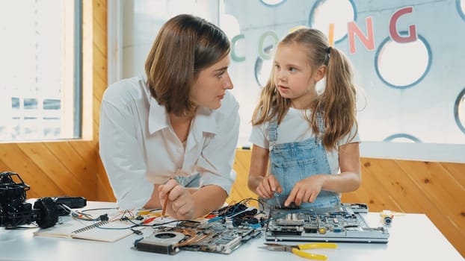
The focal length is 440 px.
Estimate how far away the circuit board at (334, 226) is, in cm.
95.9
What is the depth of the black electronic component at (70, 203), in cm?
126.2
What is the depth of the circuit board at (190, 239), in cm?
91.7
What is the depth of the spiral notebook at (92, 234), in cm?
102.4
